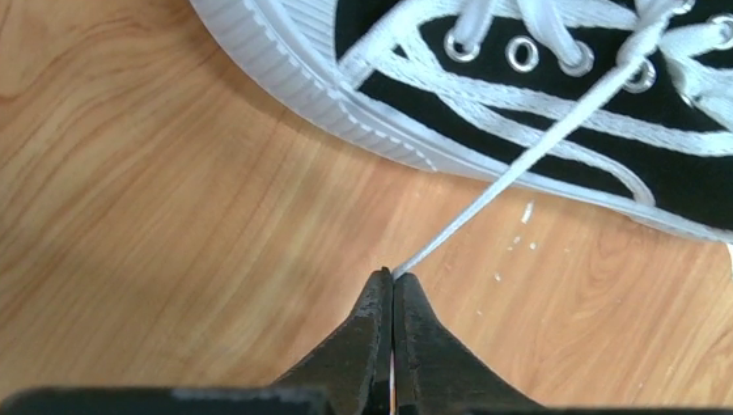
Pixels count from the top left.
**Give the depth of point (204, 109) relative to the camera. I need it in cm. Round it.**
17 centimetres

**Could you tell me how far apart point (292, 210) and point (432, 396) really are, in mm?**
118 millimetres

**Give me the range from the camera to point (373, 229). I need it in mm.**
192 millimetres

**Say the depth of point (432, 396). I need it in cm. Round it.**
7 centimetres

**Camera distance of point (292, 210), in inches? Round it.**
7 inches

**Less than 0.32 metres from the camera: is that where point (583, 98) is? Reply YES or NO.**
YES

